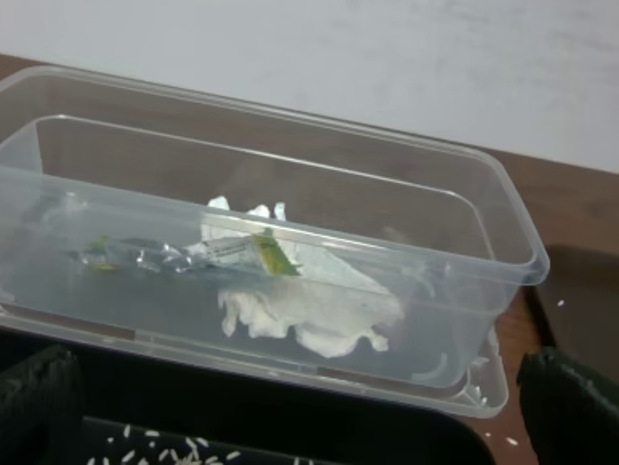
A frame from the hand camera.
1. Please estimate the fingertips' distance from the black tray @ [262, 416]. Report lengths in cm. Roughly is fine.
Approximately 17 centimetres.
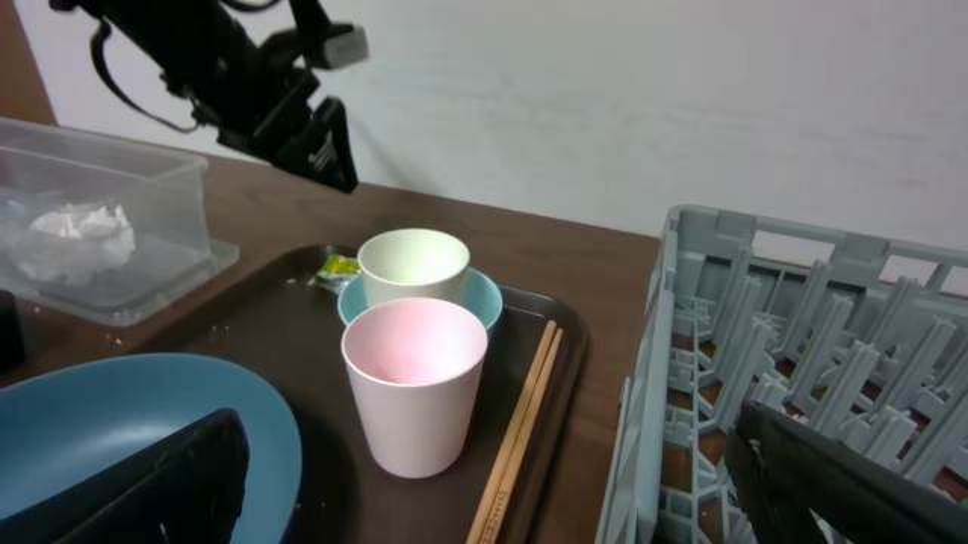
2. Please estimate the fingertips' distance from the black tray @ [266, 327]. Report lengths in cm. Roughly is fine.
Approximately 35 centimetres.
